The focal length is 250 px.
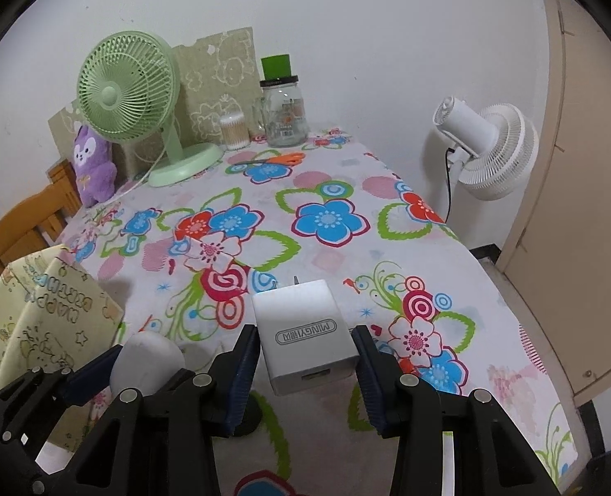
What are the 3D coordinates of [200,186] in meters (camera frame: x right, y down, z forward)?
(-0.172, -0.104, 0.387)

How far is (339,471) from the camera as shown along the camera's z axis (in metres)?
0.10

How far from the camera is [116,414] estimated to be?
48mm

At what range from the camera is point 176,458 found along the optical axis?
0.04 m

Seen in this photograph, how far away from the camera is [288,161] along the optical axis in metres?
0.41

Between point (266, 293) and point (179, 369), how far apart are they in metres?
0.06

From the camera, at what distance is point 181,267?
0.24 metres

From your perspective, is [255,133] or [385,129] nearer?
[255,133]

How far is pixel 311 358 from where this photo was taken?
9.5 centimetres

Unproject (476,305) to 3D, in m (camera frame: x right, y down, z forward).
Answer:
(0.140, 0.044, 0.169)

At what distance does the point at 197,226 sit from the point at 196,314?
0.14 meters

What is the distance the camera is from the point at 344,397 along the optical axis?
0.14 metres

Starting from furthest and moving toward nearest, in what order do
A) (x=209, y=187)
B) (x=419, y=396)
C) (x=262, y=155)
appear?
(x=262, y=155) > (x=209, y=187) > (x=419, y=396)

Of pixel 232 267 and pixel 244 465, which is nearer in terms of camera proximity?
pixel 244 465

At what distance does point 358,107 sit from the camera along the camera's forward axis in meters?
0.56

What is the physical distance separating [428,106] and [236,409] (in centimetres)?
77.8

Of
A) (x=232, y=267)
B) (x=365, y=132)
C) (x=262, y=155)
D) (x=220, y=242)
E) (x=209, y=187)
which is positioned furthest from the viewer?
(x=365, y=132)

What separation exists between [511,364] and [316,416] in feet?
0.48

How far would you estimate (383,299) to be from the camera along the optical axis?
0.19 meters

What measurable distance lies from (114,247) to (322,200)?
0.30 metres

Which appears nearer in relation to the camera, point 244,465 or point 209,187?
point 244,465

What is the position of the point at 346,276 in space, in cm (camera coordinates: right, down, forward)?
(3.4, 2.4, 20.9)

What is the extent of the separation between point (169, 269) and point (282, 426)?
0.641 ft
